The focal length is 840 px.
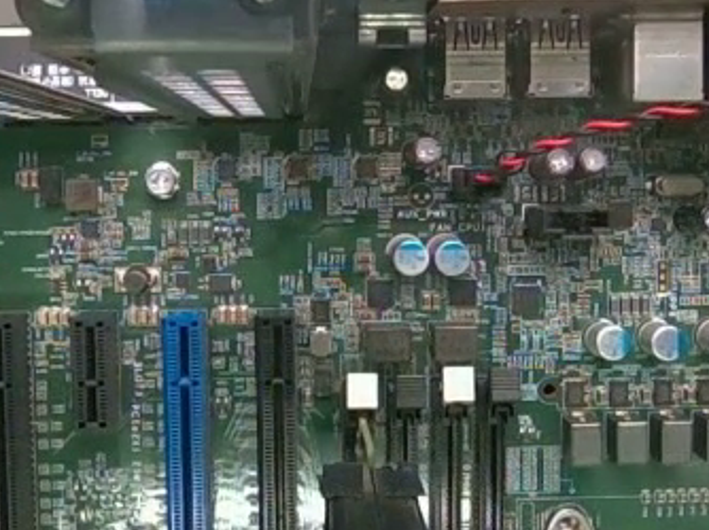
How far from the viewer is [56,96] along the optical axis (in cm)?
13.7

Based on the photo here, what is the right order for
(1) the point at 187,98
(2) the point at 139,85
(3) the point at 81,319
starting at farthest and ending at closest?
(3) the point at 81,319 → (1) the point at 187,98 → (2) the point at 139,85

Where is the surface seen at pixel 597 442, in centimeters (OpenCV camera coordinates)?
(5.5, 4.0, 19.5)

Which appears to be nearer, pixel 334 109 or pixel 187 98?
pixel 187 98

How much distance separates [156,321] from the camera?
193 mm

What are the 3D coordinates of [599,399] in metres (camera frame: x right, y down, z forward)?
(0.057, 0.031, 0.201)

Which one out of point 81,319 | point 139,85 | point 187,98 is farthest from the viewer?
point 81,319

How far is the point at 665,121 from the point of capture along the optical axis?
0.613 ft

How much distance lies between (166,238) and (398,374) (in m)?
0.062

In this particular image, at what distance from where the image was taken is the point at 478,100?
0.181 m

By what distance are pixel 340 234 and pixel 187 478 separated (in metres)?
0.066

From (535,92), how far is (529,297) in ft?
0.160

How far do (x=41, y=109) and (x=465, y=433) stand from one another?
0.386 ft

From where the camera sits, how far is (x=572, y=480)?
8.01 inches

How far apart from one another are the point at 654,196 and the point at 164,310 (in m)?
0.117

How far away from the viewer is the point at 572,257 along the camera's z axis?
0.198m

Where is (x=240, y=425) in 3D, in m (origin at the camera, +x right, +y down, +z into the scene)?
(-0.027, 0.037, 0.197)

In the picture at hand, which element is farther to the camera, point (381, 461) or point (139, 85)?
point (381, 461)

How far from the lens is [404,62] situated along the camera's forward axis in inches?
7.13

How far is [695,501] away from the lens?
0.675 ft

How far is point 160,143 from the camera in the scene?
18.9 cm
